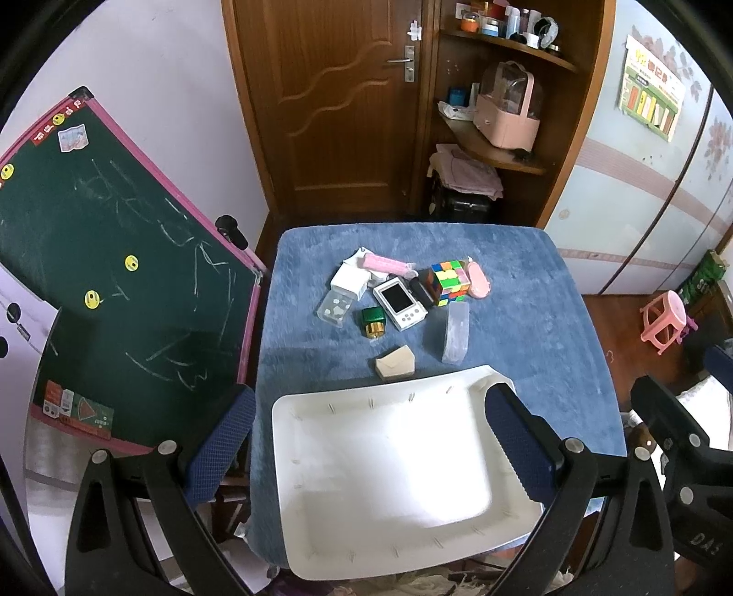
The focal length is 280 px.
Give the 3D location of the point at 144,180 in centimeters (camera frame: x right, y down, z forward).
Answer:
(-43.1, -24.4, 37.8)

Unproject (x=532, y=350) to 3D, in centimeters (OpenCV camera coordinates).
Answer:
(29.6, 7.9, 44.1)

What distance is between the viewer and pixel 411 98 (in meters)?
1.030

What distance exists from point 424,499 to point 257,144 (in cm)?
154.6

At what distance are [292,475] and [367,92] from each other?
4.560 ft

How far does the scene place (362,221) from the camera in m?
1.561

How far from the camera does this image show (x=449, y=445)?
0.365m

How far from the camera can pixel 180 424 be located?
388mm

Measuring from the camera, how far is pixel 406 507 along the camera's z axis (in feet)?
1.044

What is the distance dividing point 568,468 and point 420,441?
350mm

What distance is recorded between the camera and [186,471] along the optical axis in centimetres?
5.8

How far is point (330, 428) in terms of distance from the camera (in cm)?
38.3

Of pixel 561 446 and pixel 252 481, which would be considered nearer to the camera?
pixel 561 446

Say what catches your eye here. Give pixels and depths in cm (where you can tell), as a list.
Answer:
- wooden door (330, 101): 104.7 cm
- blue table (526, 330): 46.4 cm
- green chalkboard (101, 256)
- tan wedge (395, 363): 41.7 cm
- pink tube (387, 265): 50.4 cm
- colour cube (448, 281): 46.1 cm

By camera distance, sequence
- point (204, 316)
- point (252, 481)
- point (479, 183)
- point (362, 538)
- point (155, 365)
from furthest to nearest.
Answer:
point (479, 183) → point (204, 316) → point (155, 365) → point (252, 481) → point (362, 538)

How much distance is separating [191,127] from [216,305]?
2.252 ft

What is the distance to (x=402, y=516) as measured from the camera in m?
0.311

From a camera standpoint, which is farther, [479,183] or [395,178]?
[395,178]
